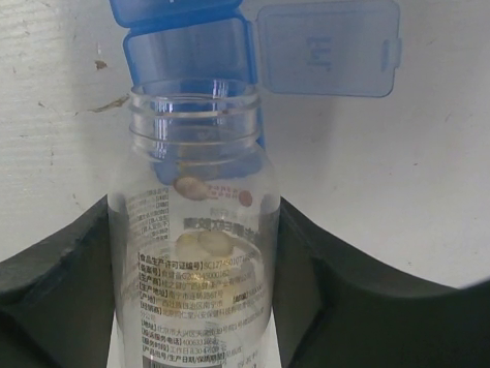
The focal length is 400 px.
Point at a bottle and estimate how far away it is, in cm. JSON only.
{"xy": [193, 195], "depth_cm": 10.3}
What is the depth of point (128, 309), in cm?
11.2
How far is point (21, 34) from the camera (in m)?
0.140
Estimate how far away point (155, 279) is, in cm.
10.5
